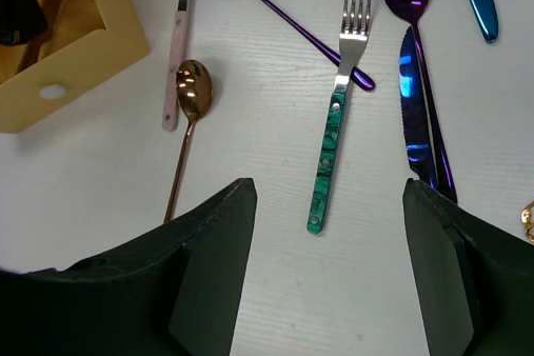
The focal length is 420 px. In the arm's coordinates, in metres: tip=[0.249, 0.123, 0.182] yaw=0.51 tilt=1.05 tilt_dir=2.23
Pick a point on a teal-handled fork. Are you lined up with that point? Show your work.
Teal-handled fork: at (355, 28)
Going straight down, the gripper lands at: (390, 197)
Gap right in the picture ≈ -0.025 m
Gap up in the picture ≈ 0.141 m
Picture right, in the arm's axes = (cos(yaw), sin(yaw)) = (cos(0.51), sin(0.51)) = (0.873, 0.488)
Picture up, in the arm's axes = (-sin(yaw), cos(yaw)) = (-0.488, 0.873)
Move = gap right × picture right + gap up × picture up = -0.025 × (0.873, 0.488) + 0.141 × (-0.488, 0.873) = (-0.091, 0.111) m
Goal = tip + move = (0.249, 0.123) + (-0.091, 0.111) = (0.158, 0.234) m
Distance to move = √((-0.091)² + 0.111²) = 0.144 m
Lined up (within 0.02 m)? 0.144 ≥ 0.02, so no
